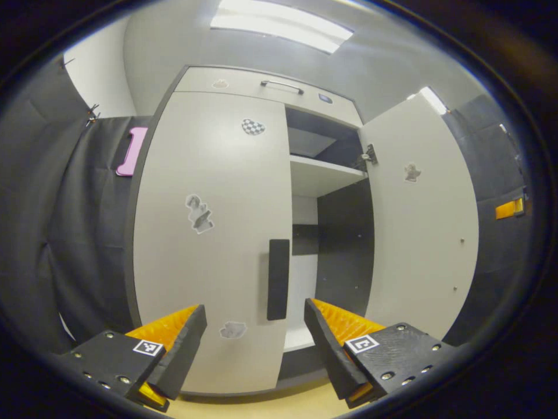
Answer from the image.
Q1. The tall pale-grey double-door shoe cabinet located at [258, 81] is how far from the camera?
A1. about 372 mm

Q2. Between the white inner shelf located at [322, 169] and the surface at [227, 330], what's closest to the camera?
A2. the surface at [227, 330]

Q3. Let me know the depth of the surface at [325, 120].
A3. about 446 mm

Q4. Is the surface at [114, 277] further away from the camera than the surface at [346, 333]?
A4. yes

